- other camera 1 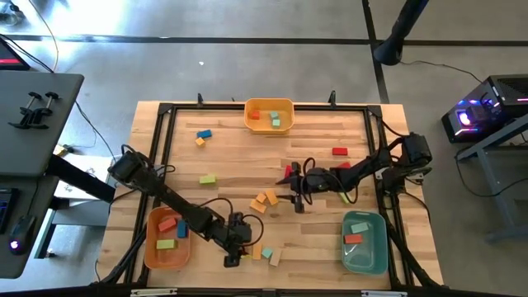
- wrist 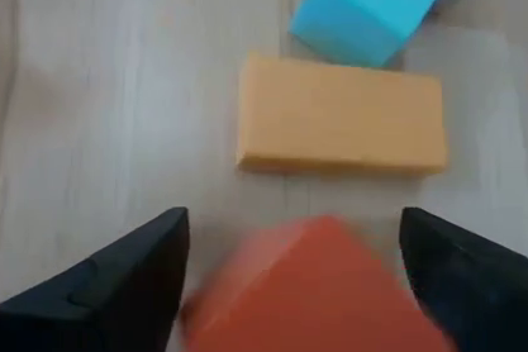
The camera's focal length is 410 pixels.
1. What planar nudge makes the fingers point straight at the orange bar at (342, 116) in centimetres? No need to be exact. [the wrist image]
1 centimetre to the right; 3 centimetres up.
